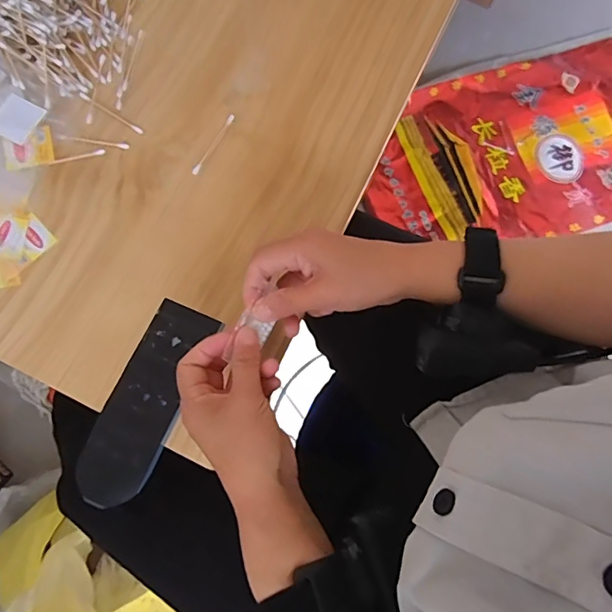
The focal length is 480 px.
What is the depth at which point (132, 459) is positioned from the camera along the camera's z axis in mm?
411

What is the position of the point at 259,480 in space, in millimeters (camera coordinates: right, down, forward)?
(-29, 105, 293)

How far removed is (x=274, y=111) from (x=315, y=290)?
0.760ft

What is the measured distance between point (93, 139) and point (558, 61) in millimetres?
1107

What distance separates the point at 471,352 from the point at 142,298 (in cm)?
27.9

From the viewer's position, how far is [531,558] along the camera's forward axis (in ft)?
0.651

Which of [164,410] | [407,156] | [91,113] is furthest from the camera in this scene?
[407,156]

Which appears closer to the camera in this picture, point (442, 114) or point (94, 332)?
point (94, 332)

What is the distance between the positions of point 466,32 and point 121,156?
1.011m

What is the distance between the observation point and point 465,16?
44.12 inches

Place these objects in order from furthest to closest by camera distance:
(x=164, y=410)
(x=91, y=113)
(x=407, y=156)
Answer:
(x=407, y=156), (x=91, y=113), (x=164, y=410)

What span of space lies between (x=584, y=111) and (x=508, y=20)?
0.283 metres

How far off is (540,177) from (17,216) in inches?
39.90

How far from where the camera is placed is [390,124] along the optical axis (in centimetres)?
50.3

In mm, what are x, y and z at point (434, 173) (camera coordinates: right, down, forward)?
(278, -289, 1040)

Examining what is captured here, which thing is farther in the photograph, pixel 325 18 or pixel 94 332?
pixel 325 18

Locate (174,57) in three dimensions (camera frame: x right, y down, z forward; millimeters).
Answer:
(-136, -256, 477)

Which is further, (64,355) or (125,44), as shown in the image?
(125,44)

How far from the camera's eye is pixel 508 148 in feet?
3.500

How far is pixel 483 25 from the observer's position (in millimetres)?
1130

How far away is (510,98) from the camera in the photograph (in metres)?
1.088

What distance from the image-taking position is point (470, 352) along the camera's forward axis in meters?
0.316

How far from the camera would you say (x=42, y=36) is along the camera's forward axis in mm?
445
